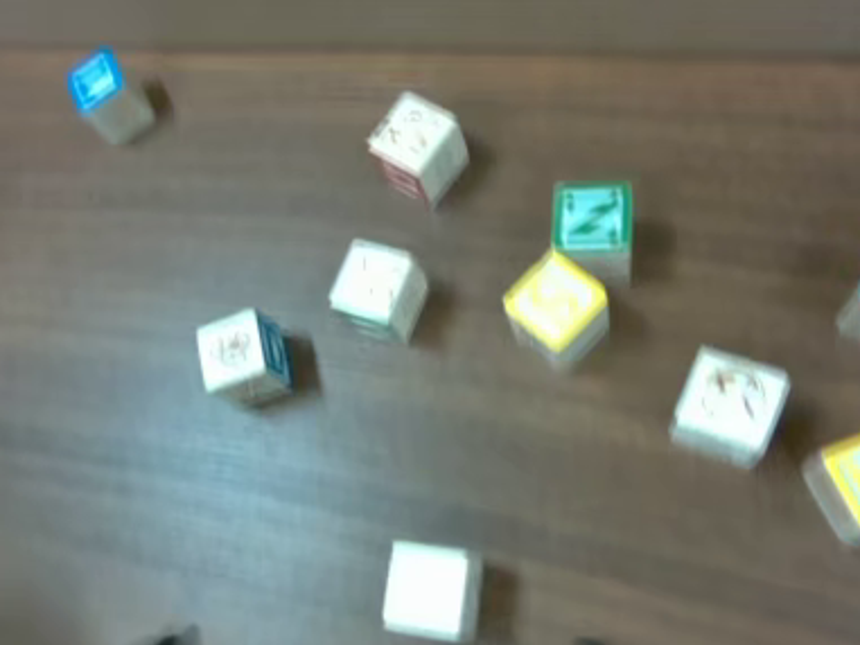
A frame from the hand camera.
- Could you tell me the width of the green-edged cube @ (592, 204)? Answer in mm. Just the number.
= 29
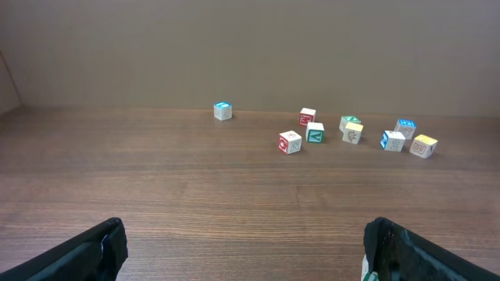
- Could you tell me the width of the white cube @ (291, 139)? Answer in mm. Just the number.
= 41
